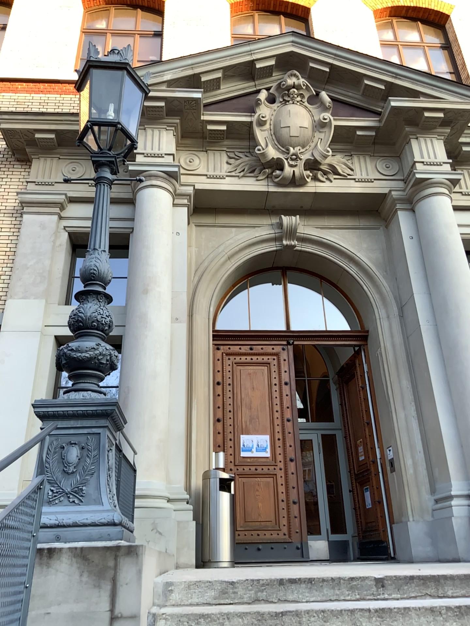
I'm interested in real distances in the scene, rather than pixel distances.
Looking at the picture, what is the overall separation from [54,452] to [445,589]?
2.35 m

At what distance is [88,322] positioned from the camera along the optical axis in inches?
131

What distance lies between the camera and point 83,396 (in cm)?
300

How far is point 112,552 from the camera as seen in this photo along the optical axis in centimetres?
246

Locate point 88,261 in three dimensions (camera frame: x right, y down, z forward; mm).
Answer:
(-983, -303, 3504)

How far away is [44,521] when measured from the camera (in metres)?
2.31

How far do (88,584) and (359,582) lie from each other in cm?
157

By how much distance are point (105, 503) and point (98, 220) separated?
1941 mm

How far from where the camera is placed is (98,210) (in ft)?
12.2

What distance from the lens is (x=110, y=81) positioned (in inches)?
165

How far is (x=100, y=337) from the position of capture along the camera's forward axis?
3299mm

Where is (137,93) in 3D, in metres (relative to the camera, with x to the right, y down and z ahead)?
(-0.85, -1.88, 4.57)

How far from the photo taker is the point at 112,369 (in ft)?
10.7

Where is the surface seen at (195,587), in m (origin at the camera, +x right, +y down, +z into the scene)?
(-0.22, 1.59, 2.94)

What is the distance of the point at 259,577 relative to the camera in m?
2.97
